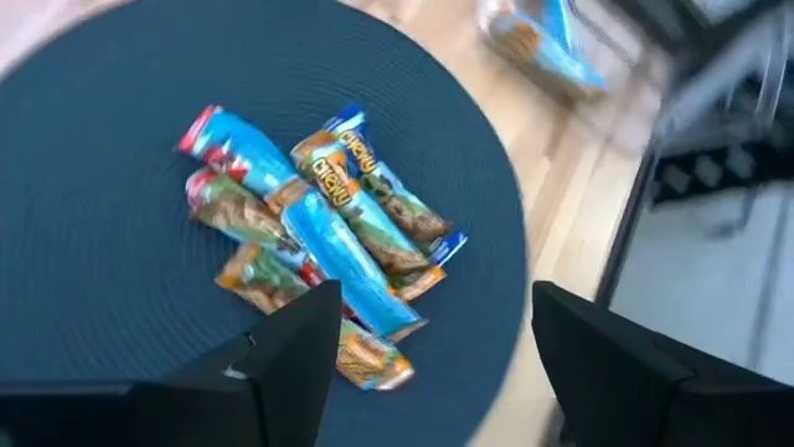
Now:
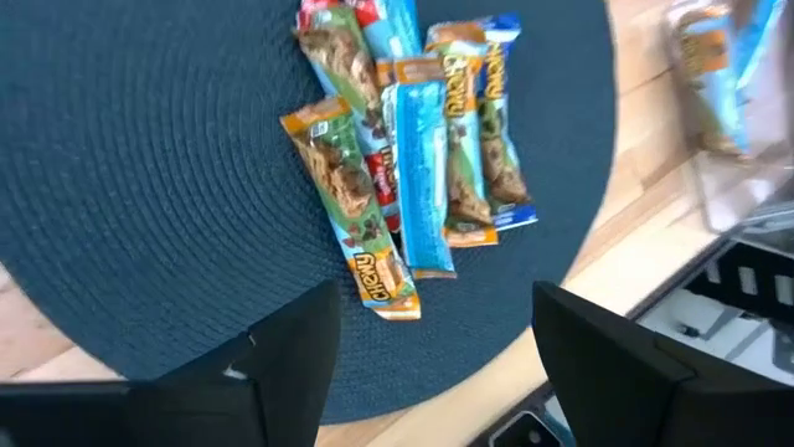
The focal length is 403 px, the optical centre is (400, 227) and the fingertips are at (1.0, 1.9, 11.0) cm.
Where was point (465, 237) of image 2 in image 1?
[418, 285]
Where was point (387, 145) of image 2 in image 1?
[305, 255]
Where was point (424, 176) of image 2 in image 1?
[345, 262]
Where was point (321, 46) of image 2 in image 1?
[216, 213]
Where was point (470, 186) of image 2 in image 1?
[393, 246]
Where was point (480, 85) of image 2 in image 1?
[355, 167]
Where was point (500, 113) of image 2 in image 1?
[383, 178]
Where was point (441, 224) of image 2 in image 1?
[384, 288]
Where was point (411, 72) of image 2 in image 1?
[289, 194]
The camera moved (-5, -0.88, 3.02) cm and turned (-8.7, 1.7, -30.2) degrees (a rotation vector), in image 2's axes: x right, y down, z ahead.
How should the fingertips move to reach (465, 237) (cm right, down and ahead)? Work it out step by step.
Match in image 1: (418, 285)
Lens distortion: small
With the camera's turn undone = (418, 285) rotated by (8.7, -1.7, 30.2) degrees = (391, 224)
Shift in x = 391 − 465 = -74 px
Pixels from centre = 391 − 400 = -9 px
Depth = (focal length × move right − pixels from centre × move ahead) ÷ shift = (403 × (-5) − (-9) × 3.02) ÷ (-74) = (-2015 − (-27.18)) ÷ (-74) = -1987.82 ÷ (-74) = 26.9 cm
Right of the camera = (x − centre x) × depth ÷ focal length = (465 − 400) × 26.9 ÷ 403 = 4.3 cm
Down from the camera = (y − centre y) × depth ÷ focal length = (237 − 227) × 26.9 ÷ 403 = 0.7 cm
From the fingertips = (right, down, depth) − fingertips = (4.3, 0.7, 26.9) − (1.0, 1.9, 11.0) = (3.3, -1.2, 15.9) cm
Would the fingertips close on that exact spot? no
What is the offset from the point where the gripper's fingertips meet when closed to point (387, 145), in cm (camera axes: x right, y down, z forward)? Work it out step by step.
Match in image 1: (305, 255)
Lens distortion: small
With the camera's turn undone = (305, 255) rotated by (8.7, -1.7, 30.2) degrees = (306, 141)
Shift in x = 306 − 387 = -81 px
Pixels from centre = 306 − 400 = -94 px
Depth = (focal length × move right − pixels from centre × move ahead) ÷ shift = (403 × (-5) − (-94) × 3.02) ÷ (-81) = (-2015 − (-283.88)) ÷ (-81) = -1731.12 ÷ (-81) = 21.4 cm
Right of the camera = (x − centre x) × depth ÷ focal length = (387 − 400) × 21.4 ÷ 403 = -0.7 cm
Down from the camera = (y − centre y) × depth ÷ focal length = (145 − 227) × 21.4 ÷ 403 = -4.4 cm
From the fingertips = (right, down, depth) − fingertips = (-0.7, -4.4, 21.4) − (1.0, 1.9, 11.0) = (-1.7, -6.3, 10.4) cm
Would the fingertips close on that exact spot? no
